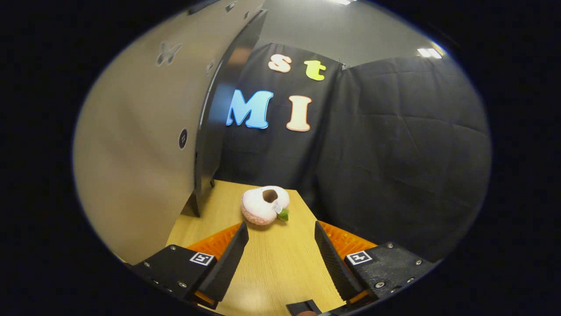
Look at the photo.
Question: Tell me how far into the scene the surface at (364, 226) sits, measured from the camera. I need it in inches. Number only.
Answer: 24.0

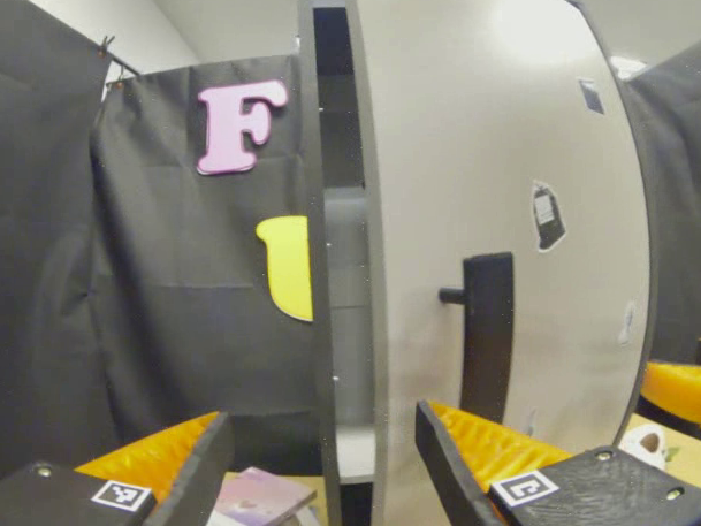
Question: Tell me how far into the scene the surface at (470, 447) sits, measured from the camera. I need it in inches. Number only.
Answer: 4.4

